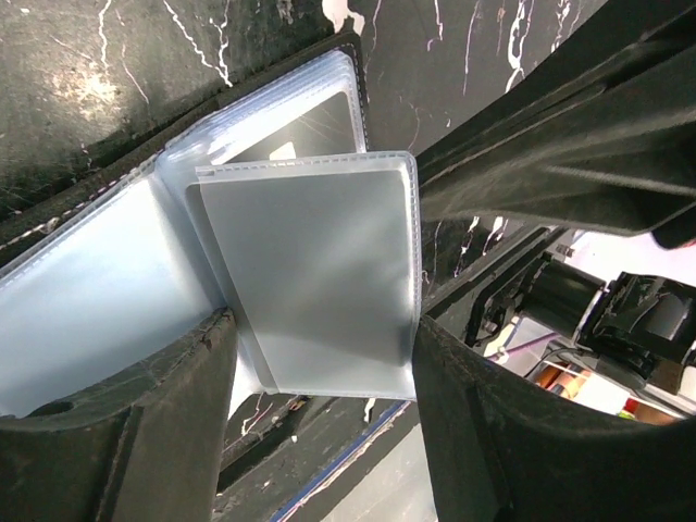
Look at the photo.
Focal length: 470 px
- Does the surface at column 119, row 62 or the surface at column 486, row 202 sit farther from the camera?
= surface at column 486, row 202
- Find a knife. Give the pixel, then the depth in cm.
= Not visible
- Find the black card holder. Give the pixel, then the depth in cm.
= column 63, row 294, 10 centimetres
